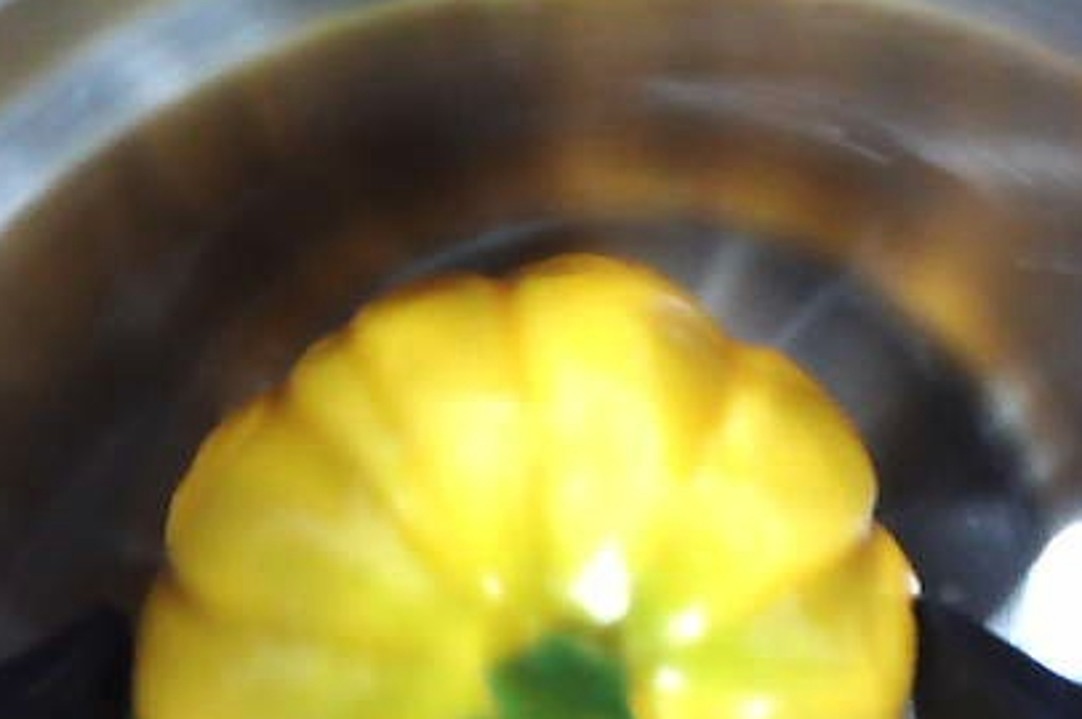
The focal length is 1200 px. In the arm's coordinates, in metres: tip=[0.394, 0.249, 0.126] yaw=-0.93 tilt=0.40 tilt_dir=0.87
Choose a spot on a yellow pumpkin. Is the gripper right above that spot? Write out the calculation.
Yellow pumpkin: at (526, 520)
Going straight down, the gripper lands at: (529, 644)
Error right in the picture ~ 0.002 m
Error up in the picture ~ 0.016 m
Picture right, in the arm's axes = (cos(yaw), sin(yaw)) = (cos(-0.93), sin(-0.93)) = (0.598, -0.802)
Picture up, in the arm's axes = (-sin(yaw), cos(yaw)) = (0.802, 0.598)
Move = error right * picture right + error up * picture up = 0.002 * (0.598, -0.802) + 0.016 * (0.802, 0.598) = (0.014, 0.008) m
Target = tip + move = (0.394, 0.249) + (0.014, 0.008) = (0.408, 0.257) m
Length of the move = sqrt(0.014**2 + 0.008**2) = 0.016 m
Lined up (within 0.02 m)? 0.016 < 0.02, so yes
